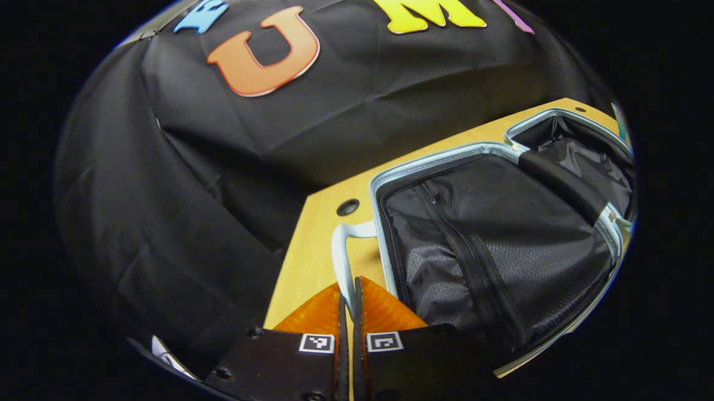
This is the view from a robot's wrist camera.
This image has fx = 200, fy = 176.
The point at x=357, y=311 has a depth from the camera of 9 cm.
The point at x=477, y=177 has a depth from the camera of 24 cm.
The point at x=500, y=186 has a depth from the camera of 21 cm.
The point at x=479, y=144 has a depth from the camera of 27 cm.
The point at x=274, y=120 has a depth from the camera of 42 cm.
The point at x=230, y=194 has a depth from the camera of 51 cm.
